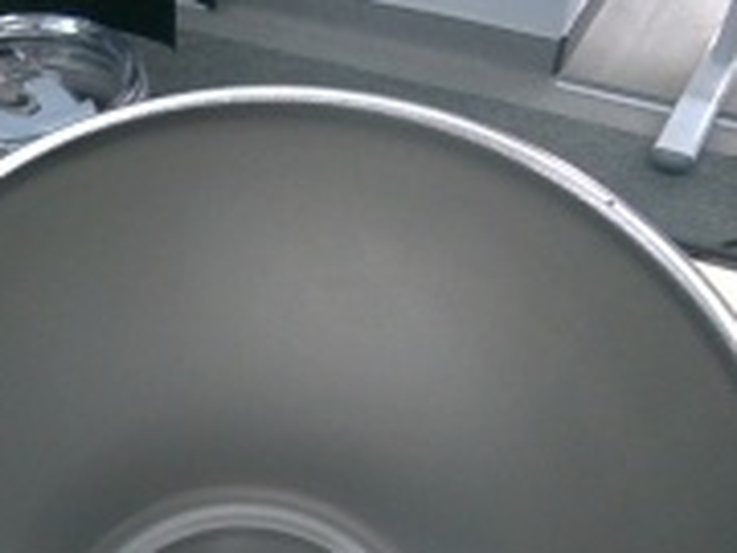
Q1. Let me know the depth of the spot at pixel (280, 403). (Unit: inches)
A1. That's 4.0 inches.

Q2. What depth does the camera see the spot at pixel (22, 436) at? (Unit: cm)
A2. The spot at pixel (22, 436) sits about 8.6 centimeters away.

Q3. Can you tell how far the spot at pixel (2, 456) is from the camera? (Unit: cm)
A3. The spot at pixel (2, 456) sits about 8.5 centimeters away.

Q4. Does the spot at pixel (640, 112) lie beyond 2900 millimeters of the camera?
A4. No

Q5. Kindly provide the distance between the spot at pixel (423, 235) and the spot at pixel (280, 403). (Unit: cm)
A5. About 2.5 centimeters.

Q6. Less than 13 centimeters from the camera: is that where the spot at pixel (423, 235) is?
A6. Yes

